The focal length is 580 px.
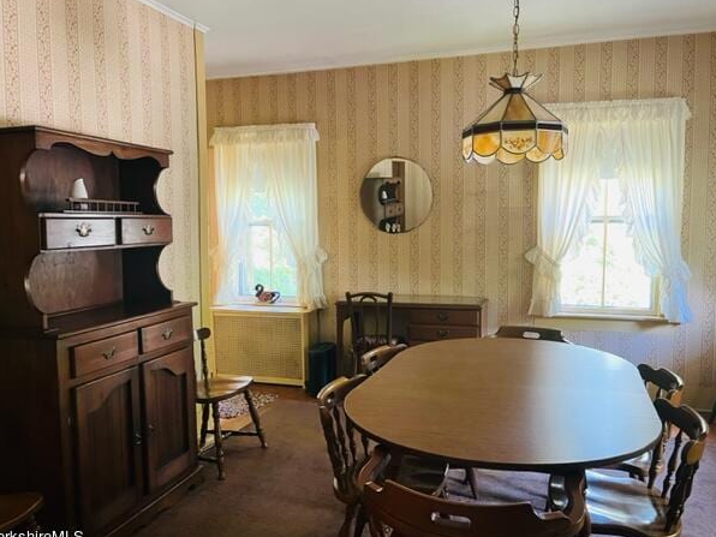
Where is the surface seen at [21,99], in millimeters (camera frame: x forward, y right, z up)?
(2592, -1484, 746)

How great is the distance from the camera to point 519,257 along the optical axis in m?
4.65

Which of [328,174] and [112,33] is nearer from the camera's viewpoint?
[112,33]

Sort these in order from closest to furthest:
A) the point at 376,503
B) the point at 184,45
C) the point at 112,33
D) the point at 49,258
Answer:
1. the point at 376,503
2. the point at 49,258
3. the point at 112,33
4. the point at 184,45

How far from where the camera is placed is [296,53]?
477 centimetres

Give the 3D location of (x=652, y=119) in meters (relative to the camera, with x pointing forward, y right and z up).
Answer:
(4.21, 2.13, 1.08)

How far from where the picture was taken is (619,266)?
4480 mm

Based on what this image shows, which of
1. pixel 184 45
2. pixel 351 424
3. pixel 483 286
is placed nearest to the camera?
pixel 351 424

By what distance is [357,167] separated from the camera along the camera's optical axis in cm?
507

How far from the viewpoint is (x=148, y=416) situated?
2.77 meters

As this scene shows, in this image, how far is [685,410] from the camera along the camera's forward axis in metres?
2.03

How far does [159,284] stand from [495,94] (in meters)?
3.01

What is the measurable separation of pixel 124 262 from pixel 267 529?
1.57m

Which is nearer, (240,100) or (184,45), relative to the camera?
(184,45)

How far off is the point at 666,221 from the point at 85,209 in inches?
150

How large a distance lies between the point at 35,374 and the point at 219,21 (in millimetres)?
2614

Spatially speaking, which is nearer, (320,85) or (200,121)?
(200,121)

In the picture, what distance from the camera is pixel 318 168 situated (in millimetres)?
5168

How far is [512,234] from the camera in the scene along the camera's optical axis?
183 inches

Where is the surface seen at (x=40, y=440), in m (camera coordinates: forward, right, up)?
(2.29, -1.24, -0.67)

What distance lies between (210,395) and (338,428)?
1389 millimetres

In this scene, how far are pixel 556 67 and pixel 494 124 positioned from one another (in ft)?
7.65

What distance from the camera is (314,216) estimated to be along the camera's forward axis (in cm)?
516
